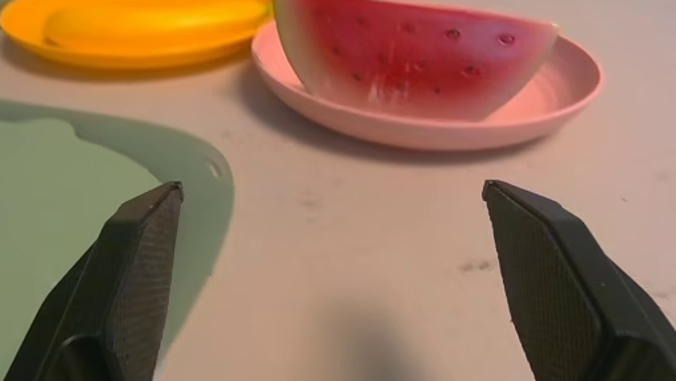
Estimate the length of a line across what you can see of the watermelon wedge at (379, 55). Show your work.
True span ≈ 12.2 cm
Edge pixels: (282, 43), (533, 74)
Span in the image = √((533 - 282)² + (74 - 43)²) = 253 px
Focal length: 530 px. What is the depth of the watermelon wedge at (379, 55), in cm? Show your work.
Distance = focal length × true span / span in the image = 530 × 12.2 / 253 = 25.6 cm
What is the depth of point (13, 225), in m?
0.201
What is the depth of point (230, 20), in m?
0.352
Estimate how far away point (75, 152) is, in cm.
24.8
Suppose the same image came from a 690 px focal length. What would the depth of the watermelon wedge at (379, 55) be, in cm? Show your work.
Distance = focal length × true span / span in the image = 690 × 12.2 / 253 = 33.3 cm
